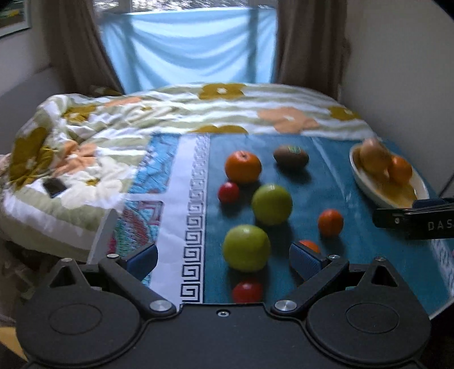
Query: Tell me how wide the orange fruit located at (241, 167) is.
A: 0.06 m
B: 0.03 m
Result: A
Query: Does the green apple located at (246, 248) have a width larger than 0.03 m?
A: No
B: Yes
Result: B
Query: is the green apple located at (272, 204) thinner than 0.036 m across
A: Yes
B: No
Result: B
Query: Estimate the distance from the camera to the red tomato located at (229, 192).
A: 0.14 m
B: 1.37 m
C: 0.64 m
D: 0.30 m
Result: D
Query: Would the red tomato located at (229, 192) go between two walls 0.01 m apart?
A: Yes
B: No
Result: B
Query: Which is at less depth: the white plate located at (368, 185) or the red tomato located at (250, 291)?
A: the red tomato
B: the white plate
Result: A
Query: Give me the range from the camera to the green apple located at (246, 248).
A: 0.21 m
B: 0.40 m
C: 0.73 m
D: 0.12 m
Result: A
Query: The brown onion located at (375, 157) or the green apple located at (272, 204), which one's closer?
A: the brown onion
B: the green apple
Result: B
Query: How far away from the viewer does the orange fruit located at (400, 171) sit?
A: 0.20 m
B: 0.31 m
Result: B
